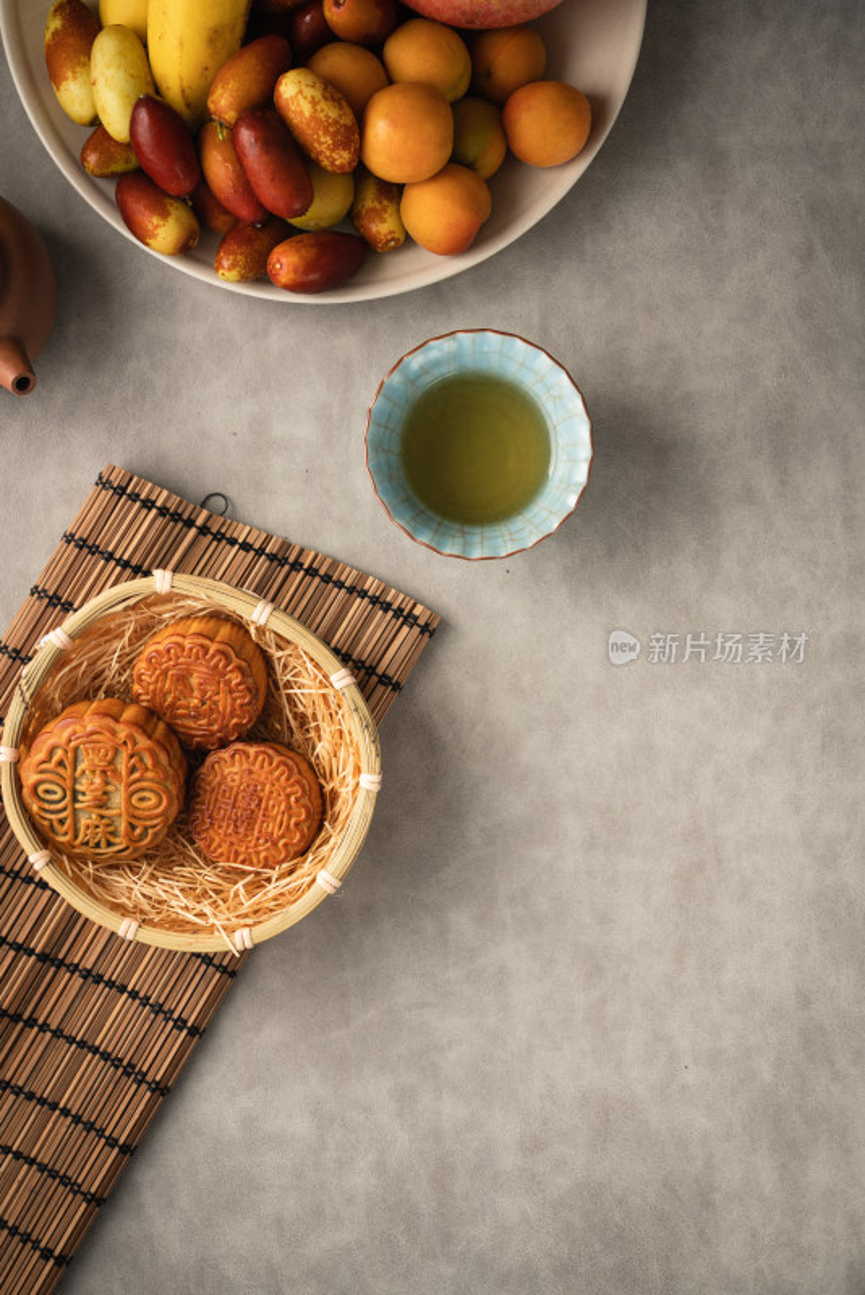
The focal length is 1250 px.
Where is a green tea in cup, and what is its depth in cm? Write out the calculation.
Position in the image: (475, 447)
Endpoints: (443, 377), (507, 517)
Size in pixels = sqrt((507 - 443)**2 + (517 - 377)**2) = 154 px
Actual size ~ 5.9 cm
Depth = focal length * actual size / size in pixels = 1250 * 5.9 / 154 = 47.9 cm
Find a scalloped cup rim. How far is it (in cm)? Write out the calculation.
Position in the image: (551, 431)
Endpoints: (477, 560), (488, 329)
Size in pixels = sqrt((488 - 477)**2 + (560 - 329)**2) = 231 px
Actual size ~ 8.6 cm
Depth = focal length * actual size / size in pixels = 1250 * 8.6 / 231 = 46.5 cm
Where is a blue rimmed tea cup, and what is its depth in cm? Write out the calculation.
Position in the image: (491, 365)
Endpoints: (444, 334), (519, 551)
Size in pixels = sqrt((519 - 444)**2 + (551 - 334)**2) = 230 px
Actual size ~ 8.6 cm
Depth = focal length * actual size / size in pixels = 1250 * 8.6 / 230 = 46.7 cm
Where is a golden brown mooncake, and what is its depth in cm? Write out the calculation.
Position in the image: (104, 779)
Endpoints: (25, 805), (182, 753)
Size in pixels = sqrt((182 - 25)**2 + (805 - 753)**2) = 165 px
Actual size ~ 5.7 cm
Depth = focal length * actual size / size in pixels = 1250 * 5.7 / 165 = 43.2 cm
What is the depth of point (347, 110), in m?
0.427
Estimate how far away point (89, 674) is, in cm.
46.5
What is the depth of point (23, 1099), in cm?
47.8
